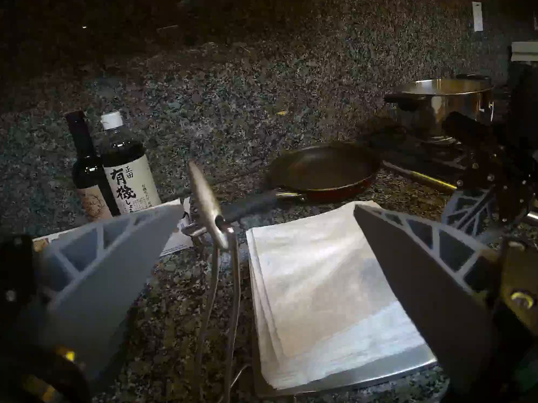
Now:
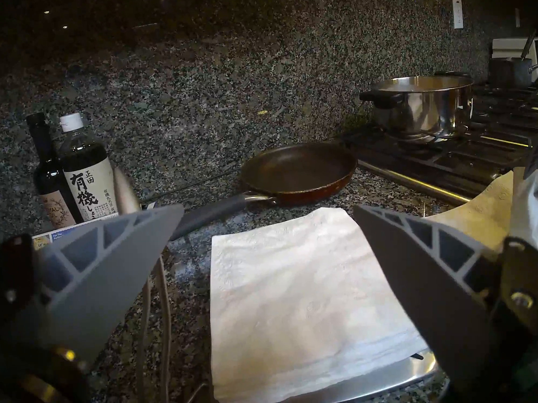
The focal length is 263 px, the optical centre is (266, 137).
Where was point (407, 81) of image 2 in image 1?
[430, 83]
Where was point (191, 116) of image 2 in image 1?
[221, 116]
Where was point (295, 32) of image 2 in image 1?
[320, 35]
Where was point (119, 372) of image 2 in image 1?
[163, 357]
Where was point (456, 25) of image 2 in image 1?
[476, 28]
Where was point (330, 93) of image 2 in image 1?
[353, 95]
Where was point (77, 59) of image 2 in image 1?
[114, 61]
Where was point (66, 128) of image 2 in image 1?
[107, 126]
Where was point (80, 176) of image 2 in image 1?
[120, 171]
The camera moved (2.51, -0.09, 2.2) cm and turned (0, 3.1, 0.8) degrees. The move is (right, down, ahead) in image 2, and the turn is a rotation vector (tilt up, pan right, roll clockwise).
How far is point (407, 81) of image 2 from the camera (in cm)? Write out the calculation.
Match in image 1: (430, 83)
Lens distortion: too large to triangulate
Depth ~ 58.0 cm
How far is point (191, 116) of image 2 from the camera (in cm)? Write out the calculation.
Match in image 1: (221, 116)
Lens distortion: small
Without the rotation = (221, 116) rotated by (0, -3.1, -0.8) degrees = (206, 117)
Parallax in x = 206 - 191 = 15 px
Pixels from centre = 206 - 266 = -60 px
Depth = (focal length * move right - pixels from centre * move ahead) / parallax = (263 * 2.51 - (-60) * 2.2) / 15 = (660.13 - (-132)) / 15 = 792.13 / 15 = 52.8 cm
